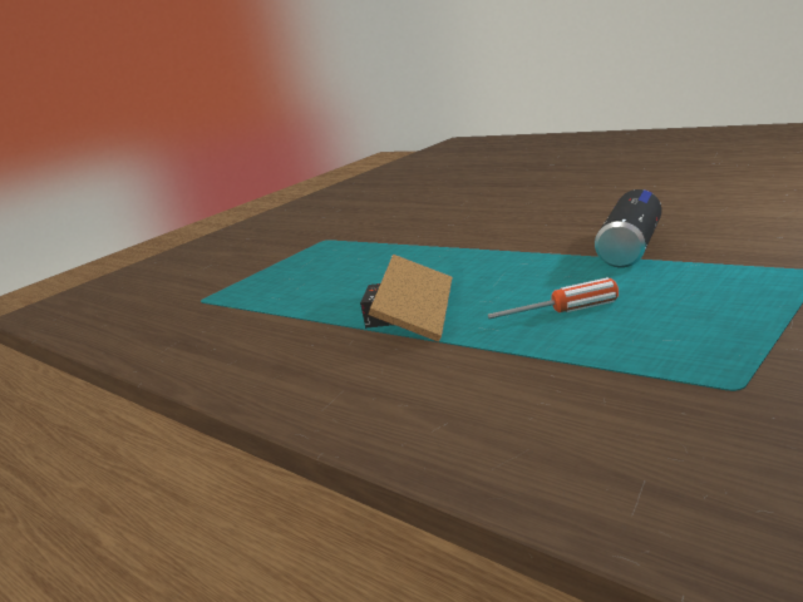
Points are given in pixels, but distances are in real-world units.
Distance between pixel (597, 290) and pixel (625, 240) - 0.106m
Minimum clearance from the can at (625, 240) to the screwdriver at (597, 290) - 0.078m
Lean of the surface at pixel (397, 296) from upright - 60 deg
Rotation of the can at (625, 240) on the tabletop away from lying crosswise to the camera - 65 deg
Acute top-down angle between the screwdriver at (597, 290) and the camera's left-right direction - 9 deg
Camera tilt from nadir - 69 deg
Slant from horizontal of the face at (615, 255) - 90 deg
